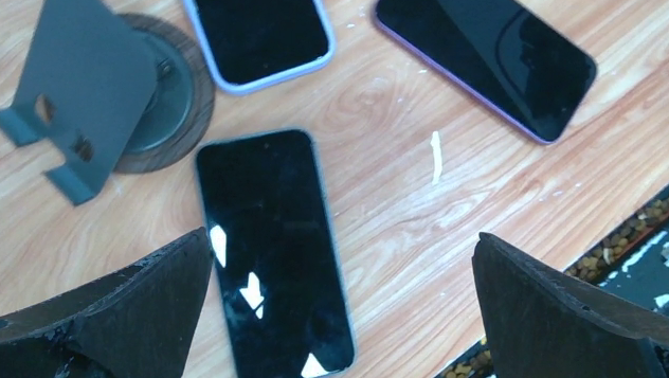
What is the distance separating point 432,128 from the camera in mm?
291

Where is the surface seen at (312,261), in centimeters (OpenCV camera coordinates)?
(-1.3, 4.2, 26.9)

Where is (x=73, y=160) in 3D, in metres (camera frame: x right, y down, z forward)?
(-0.140, -0.015, 0.247)

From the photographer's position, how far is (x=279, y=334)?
0.265 meters

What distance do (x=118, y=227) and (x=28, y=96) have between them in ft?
0.272

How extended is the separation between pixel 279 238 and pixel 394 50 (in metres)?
0.139

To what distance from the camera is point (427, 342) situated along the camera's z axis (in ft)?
0.928

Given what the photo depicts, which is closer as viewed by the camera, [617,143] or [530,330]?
[530,330]

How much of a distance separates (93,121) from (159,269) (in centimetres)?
15.4

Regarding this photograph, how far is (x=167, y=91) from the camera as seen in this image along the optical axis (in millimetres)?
263

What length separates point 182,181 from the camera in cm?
27.1

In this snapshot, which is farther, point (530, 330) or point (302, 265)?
point (302, 265)

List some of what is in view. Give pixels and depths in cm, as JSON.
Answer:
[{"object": "empty grey stand", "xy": [89, 88], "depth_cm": 22.2}, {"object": "dark phone", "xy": [275, 256], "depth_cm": 26.7}]

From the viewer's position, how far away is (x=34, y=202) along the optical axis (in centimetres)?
26.0

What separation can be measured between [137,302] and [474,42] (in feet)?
0.857

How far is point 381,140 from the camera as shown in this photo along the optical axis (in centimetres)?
28.7

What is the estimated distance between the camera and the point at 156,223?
0.878 feet
